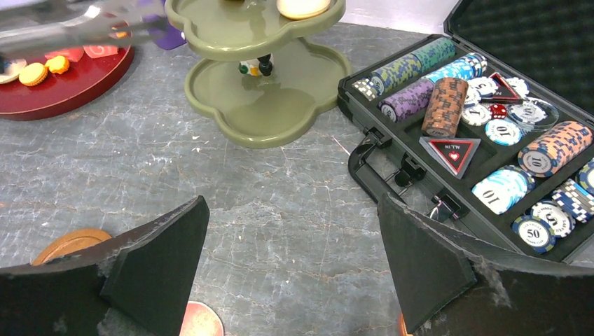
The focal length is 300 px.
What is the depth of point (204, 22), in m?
0.384
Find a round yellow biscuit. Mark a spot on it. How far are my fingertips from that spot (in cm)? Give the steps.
Where the fingertips would meet: pixel (292, 203), depth ≈ 15.0 cm
Round yellow biscuit: pixel (33, 73), depth ≈ 54.8 cm
Ahead = object depth - fingertip depth = 54.8 - 15.0 = 39.8 cm
Right of the fingertips ≈ -47.6 cm
Down from the fingertips ≈ -19.1 cm
Total distance = √(ahead² + right² + down²) = √(39.8² + (-47.6)² + (-19.1)²) = 64.9 cm
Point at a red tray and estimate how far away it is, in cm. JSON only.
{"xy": [66, 90], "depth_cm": 54.1}
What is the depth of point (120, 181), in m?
0.430
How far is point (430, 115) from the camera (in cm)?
36.7
